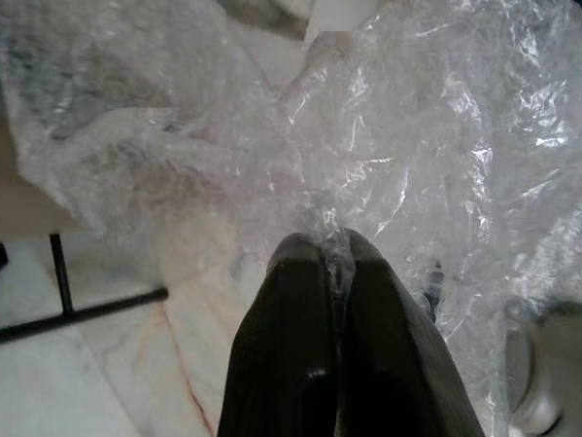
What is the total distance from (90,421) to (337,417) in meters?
0.940

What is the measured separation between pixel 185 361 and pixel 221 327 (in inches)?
3.89

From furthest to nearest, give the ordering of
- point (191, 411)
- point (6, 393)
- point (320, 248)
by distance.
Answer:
point (6, 393) → point (191, 411) → point (320, 248)

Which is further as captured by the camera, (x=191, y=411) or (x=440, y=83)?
(x=191, y=411)

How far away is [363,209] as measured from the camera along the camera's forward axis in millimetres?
114

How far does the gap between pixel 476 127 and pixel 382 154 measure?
3.4cm

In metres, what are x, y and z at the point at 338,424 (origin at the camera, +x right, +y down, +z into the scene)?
(0.008, 0.035, 0.068)

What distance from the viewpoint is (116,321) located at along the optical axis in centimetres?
81.2

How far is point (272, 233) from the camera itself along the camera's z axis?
0.344 ft

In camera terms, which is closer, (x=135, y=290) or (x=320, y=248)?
(x=320, y=248)

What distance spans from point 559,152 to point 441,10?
0.065m

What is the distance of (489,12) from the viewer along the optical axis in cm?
12.4

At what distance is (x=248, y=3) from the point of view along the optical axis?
77.2cm

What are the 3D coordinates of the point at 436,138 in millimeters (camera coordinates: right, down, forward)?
(45, -24, 121)

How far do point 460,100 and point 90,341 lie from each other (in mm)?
895

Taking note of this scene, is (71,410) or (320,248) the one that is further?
(71,410)

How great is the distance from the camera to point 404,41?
11.9 cm

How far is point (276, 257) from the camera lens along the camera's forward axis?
0.077m

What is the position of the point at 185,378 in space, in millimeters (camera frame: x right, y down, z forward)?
(-203, 307, 759)

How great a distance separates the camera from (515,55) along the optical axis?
12.8 centimetres

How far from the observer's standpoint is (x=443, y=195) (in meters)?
0.120

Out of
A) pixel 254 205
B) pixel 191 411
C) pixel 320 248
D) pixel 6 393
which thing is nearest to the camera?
pixel 320 248

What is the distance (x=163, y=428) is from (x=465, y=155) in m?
0.827
